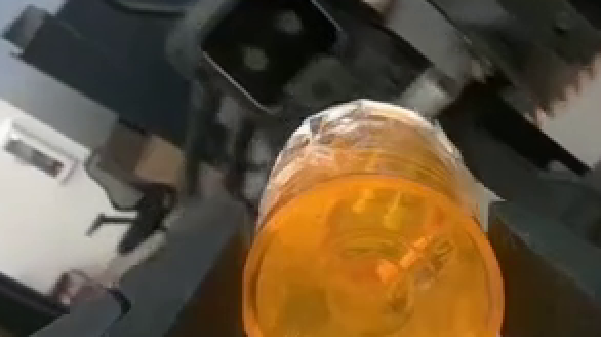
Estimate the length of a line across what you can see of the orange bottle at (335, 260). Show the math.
Actual size ≈ 3.5 cm
Edge pixels: (245, 260), (497, 260)
Size in the image = 497 − 245 = 252 px
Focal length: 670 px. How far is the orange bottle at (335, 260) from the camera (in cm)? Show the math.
Distance from the camera = focal length × actual size / size in the image = 670 × 3.5 / 252 = 9.3 cm
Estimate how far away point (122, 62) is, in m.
4.596
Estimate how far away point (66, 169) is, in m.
4.685
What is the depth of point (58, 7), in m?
4.626
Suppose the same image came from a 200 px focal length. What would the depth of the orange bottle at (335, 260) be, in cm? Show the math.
Distance from the camera = focal length × actual size / size in the image = 200 × 3.5 / 252 = 2.8 cm
